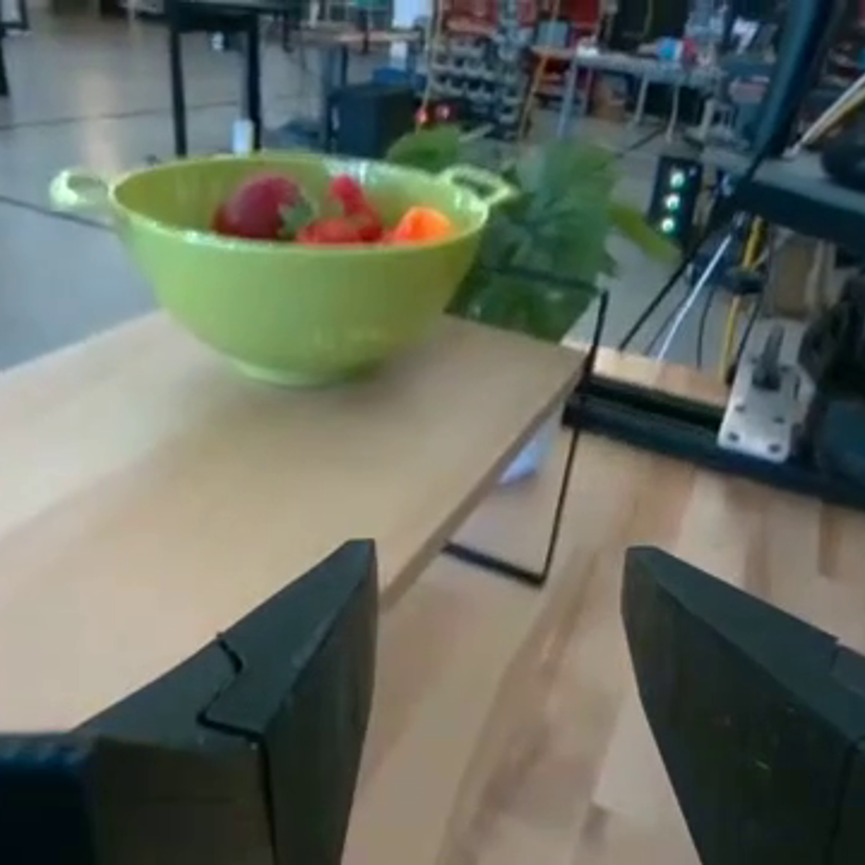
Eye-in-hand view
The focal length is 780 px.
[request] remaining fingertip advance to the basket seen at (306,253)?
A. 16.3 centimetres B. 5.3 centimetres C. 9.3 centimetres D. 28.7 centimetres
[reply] A
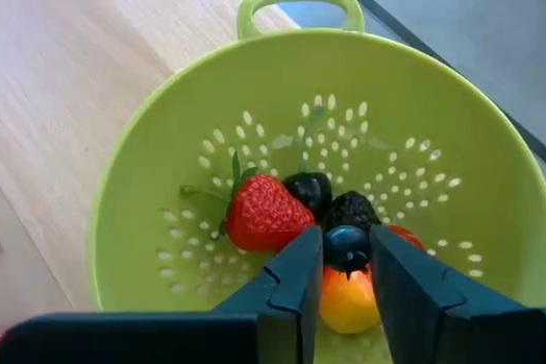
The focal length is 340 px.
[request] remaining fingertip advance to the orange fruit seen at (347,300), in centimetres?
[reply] 0.9 centimetres
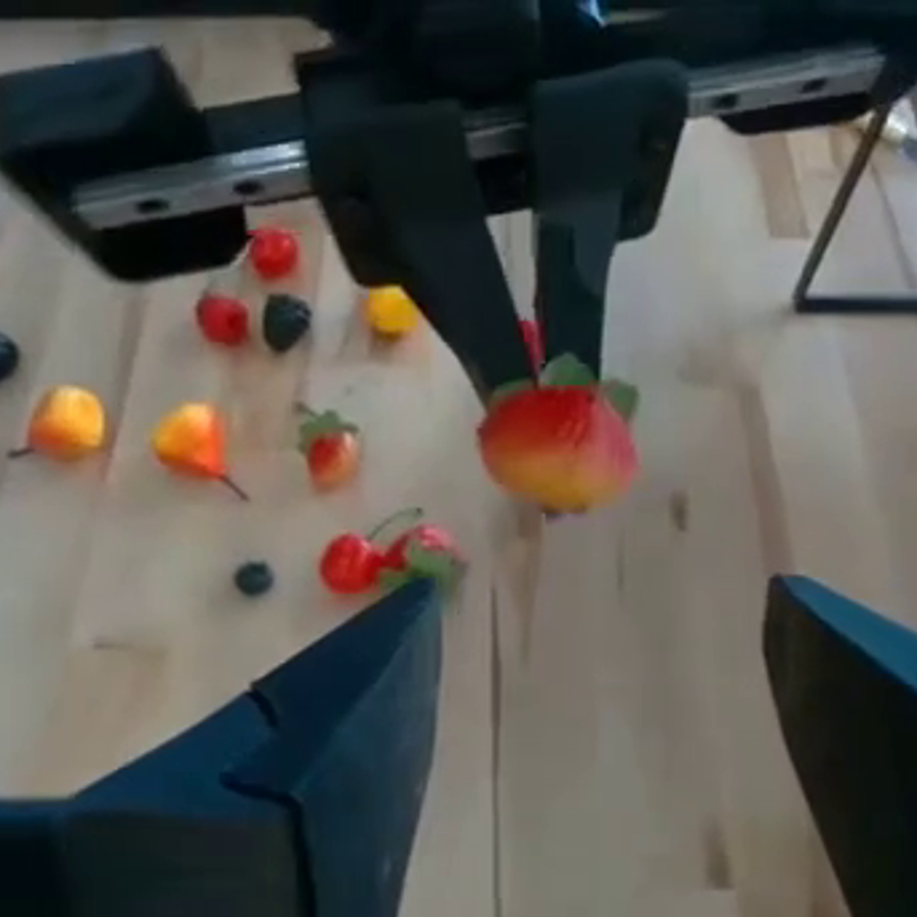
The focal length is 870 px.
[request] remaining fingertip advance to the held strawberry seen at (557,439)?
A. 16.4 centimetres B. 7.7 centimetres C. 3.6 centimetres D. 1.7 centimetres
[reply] C
